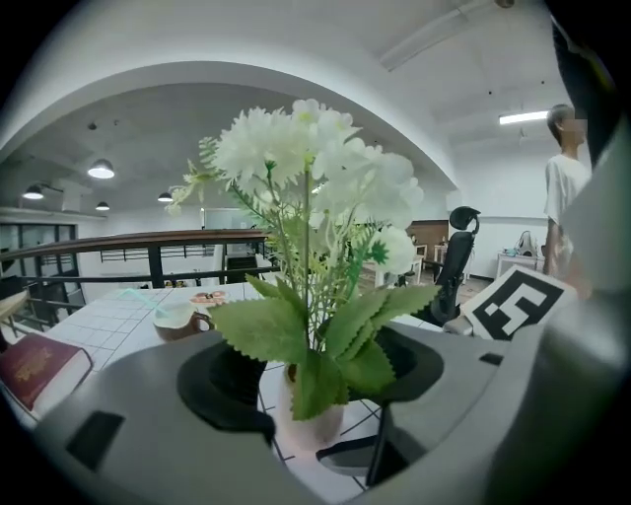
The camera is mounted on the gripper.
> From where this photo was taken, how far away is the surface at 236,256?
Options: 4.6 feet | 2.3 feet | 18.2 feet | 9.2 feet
18.2 feet
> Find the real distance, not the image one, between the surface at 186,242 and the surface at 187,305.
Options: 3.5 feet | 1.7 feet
1.7 feet
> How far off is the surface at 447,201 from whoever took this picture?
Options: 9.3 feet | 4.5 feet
9.3 feet
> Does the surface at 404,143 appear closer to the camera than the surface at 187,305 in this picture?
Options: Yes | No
No
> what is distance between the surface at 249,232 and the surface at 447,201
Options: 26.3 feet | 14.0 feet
14.0 feet
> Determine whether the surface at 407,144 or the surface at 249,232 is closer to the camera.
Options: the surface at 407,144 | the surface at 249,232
the surface at 249,232
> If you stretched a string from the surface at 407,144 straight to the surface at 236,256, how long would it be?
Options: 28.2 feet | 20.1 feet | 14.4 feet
20.1 feet
